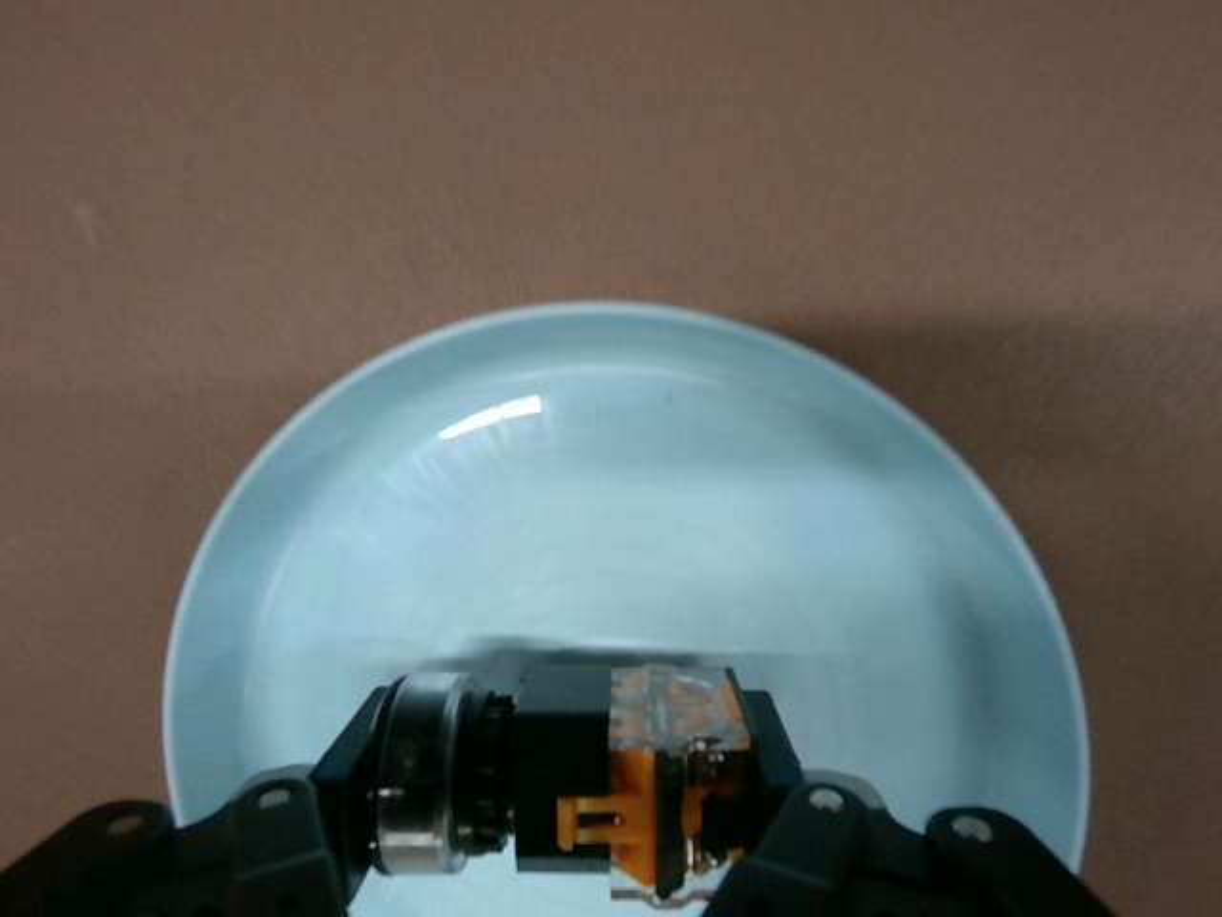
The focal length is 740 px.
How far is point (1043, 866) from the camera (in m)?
0.096
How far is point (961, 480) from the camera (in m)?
0.134
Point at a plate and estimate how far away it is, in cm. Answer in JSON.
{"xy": [621, 482], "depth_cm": 15.2}
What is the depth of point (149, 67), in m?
0.160
